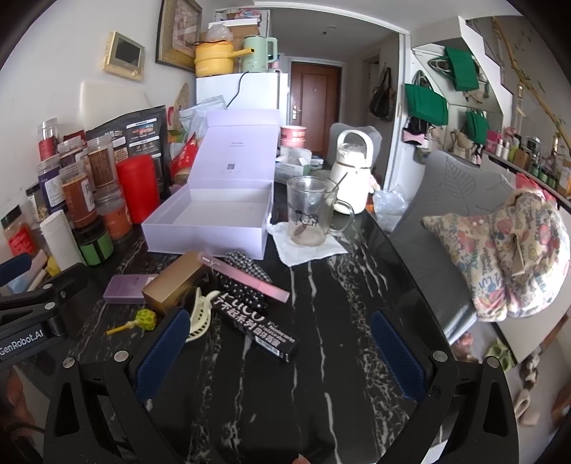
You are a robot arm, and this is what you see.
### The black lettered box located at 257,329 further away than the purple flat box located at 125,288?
no

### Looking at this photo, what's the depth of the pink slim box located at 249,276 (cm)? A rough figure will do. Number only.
28

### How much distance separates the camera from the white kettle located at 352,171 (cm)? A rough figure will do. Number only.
44

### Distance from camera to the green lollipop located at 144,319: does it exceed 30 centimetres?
no

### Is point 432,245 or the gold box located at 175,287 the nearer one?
gold box located at 175,287

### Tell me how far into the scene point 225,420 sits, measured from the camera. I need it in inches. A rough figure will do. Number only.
6

